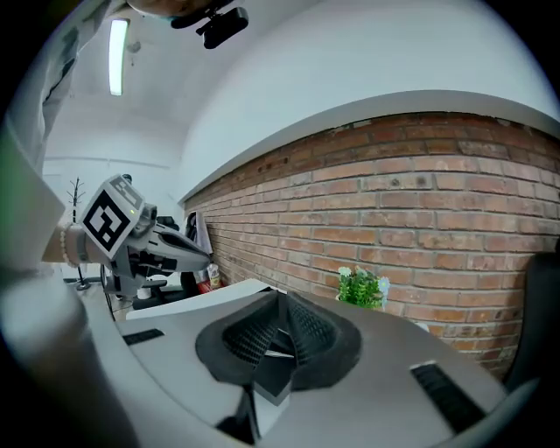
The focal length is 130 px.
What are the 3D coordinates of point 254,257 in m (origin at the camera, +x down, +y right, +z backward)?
(0.204, -0.166, -0.796)

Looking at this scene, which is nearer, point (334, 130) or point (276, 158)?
point (334, 130)

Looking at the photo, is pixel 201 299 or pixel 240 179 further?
pixel 240 179

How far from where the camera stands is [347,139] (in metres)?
0.439

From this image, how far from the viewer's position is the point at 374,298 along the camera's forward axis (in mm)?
294

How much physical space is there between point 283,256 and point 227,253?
2.035 ft

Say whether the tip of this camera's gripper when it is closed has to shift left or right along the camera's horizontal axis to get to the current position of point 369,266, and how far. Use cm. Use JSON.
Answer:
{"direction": "right", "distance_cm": 31.2}

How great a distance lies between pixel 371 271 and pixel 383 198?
25.2 cm

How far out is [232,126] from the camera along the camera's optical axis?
0.754m

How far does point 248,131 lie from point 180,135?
316.9 cm

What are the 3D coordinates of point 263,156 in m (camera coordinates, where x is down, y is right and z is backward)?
(-0.420, -0.105, -0.751)

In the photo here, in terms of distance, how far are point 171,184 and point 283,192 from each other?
2958 mm

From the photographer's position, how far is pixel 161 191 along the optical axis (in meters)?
2.159

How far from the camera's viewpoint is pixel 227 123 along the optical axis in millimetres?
806

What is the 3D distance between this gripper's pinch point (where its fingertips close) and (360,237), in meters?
0.423

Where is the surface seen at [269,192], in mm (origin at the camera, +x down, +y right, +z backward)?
(-176, -61, -712)

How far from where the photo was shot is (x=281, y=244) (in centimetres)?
65.1

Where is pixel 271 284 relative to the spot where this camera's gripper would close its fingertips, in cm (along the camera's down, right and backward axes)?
(27.9, -4.5, -58.6)

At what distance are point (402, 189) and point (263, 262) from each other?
28.20 inches

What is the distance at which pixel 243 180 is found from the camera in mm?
885

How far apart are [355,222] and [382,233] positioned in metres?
0.099

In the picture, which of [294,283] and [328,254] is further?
[294,283]

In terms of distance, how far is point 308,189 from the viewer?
1.829 feet

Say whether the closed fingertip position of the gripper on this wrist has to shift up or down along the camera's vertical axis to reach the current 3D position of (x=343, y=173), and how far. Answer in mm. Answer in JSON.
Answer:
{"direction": "up", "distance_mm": 249}

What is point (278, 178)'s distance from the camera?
2.204ft

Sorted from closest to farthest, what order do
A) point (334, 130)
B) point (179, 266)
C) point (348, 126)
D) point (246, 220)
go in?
point (179, 266) → point (348, 126) → point (334, 130) → point (246, 220)

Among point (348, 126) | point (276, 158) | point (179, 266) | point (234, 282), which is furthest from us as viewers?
point (234, 282)
